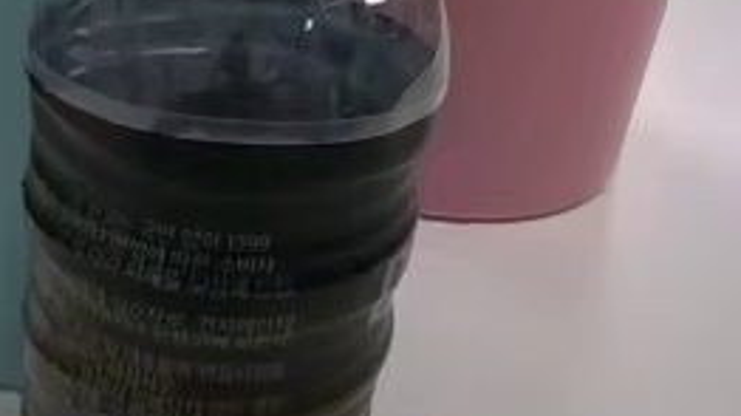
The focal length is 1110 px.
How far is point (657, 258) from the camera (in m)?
0.368
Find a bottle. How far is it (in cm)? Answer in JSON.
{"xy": [230, 108], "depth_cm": 15.5}
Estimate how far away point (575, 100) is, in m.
0.363
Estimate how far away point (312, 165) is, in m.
0.159
